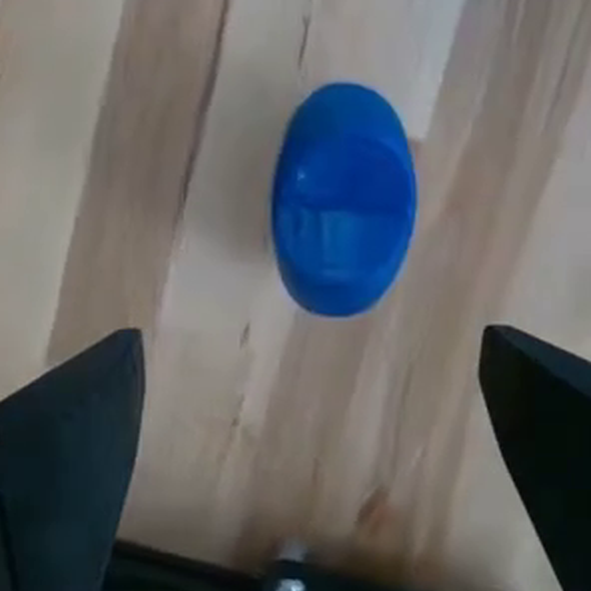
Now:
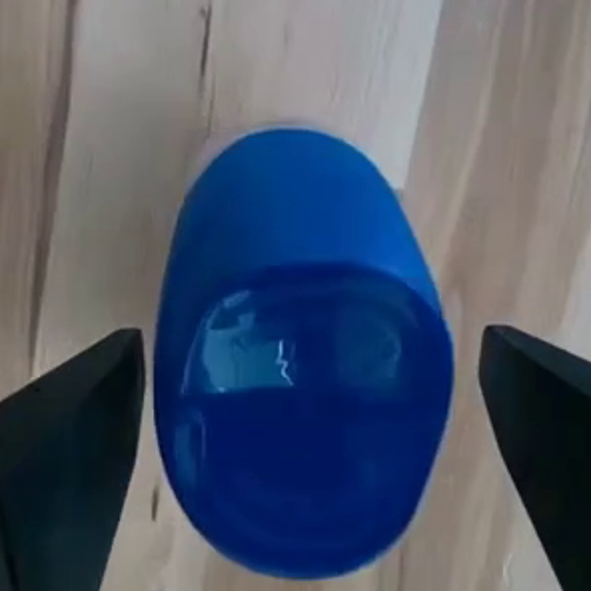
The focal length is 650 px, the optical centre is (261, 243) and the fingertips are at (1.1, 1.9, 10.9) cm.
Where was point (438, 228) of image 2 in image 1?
[443, 170]
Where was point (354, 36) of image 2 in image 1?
[398, 41]
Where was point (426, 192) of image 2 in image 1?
[437, 145]
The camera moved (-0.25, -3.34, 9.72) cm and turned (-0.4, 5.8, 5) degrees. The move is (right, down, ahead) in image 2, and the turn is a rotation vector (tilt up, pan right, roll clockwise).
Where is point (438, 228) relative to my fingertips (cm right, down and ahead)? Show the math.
Match in image 1: (443, 170)
Lens distortion: small
Corrected for the turn = (443, 170) rotated by (0.4, -5.8, -5) degrees = (367, 155)
Disparity in y = 155 - 228 = -73 px
Pixels from centre = 155 - 243 = -88 px
Depth = (focal length * move down - pixels from centre * move ahead) / disparity = (650 * (-3.34) - (-88) * 9.72) / (-73) = (-2171 - (-855.36)) / (-73) = -1315.64 / (-73) = 18.0 cm
Right of the camera = (x - centre x) * depth / focal length = (438 - 261) * 18.0 / 650 = 4.9 cm
Down from the camera = (y - centre y) * depth / focal length = (228 - 243) * 18.0 / 650 = -0.4 cm
Offset = (right, down, depth) - fingertips = (4.9, -0.4, 18.0) - (1.1, 1.9, 10.9) = (3.8, -2.3, 7.1) cm
Between the fingers? no
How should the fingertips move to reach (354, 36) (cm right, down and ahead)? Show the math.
Match in image 1: (398, 41)
Lens distortion: small
Corrected for the turn = (398, 41) rotated by (0.4, -5.8, -5) degrees = (313, 31)
Disparity in x = 313 - 354 = -41 px
Pixels from centre = 313 - 261 = 52 px
Depth = (focal length * move right - pixels from centre * move ahead) / disparity = (650 * (-0.25) - 52 * 9.72) / (-41) = (-162.5 - 505.44) / (-41) = -667.94 / (-41) = 16.3 cm
Right of the camera = (x - centre x) * depth / focal length = (354 - 261) * 16.3 / 650 = 2.3 cm
Down from the camera = (y - centre y) * depth / focal length = (36 - 243) * 16.3 / 650 = -5.2 cm
Offset = (right, down, depth) - fingertips = (2.3, -5.2, 16.3) - (1.1, 1.9, 10.9) = (1.2, -7.1, 5.4) cm
Between the fingers? no
